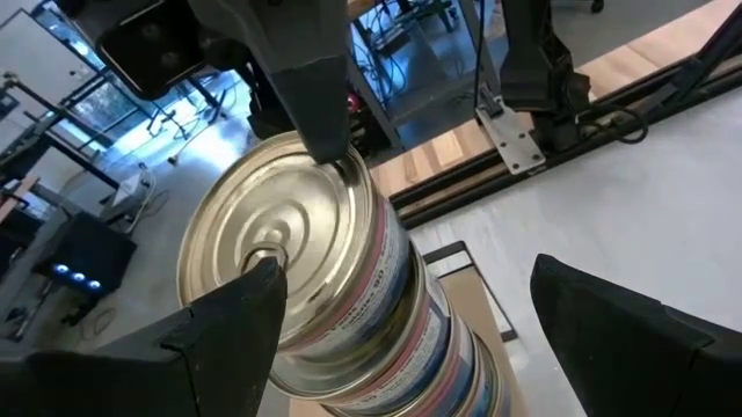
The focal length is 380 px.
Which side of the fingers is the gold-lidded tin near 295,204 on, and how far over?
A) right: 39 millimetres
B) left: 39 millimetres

B

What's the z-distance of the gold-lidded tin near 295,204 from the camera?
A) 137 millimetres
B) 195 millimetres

A

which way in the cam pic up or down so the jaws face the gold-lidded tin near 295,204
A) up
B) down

A

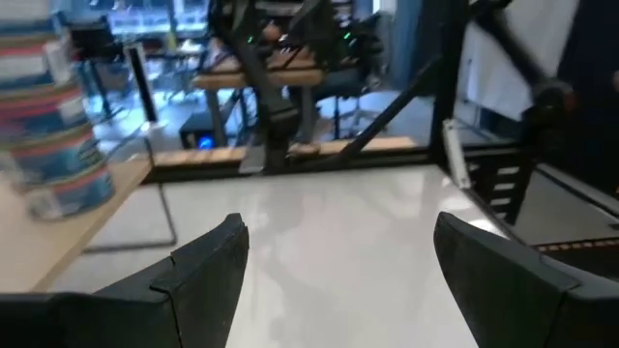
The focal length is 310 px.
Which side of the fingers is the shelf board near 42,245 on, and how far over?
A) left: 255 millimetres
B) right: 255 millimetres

A

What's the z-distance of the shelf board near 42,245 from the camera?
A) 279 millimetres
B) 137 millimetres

A

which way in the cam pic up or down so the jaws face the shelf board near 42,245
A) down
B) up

A

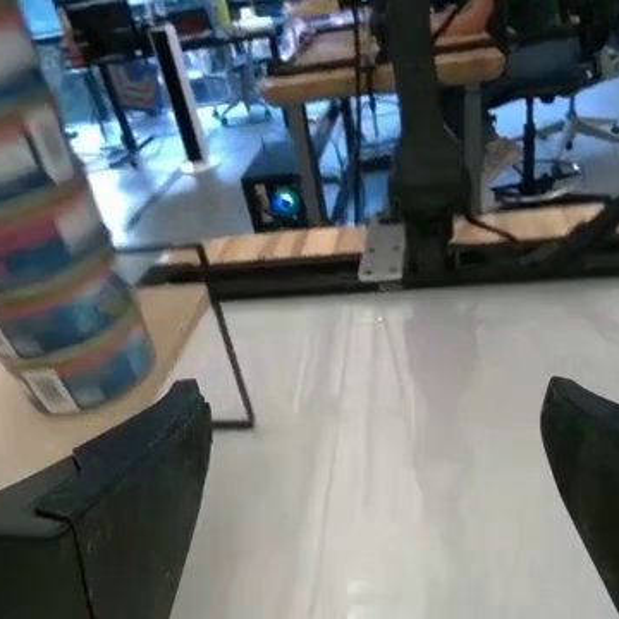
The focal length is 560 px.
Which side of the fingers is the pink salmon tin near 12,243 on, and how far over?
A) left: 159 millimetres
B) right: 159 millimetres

A

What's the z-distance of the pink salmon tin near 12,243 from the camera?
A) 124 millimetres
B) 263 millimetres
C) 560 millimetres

B

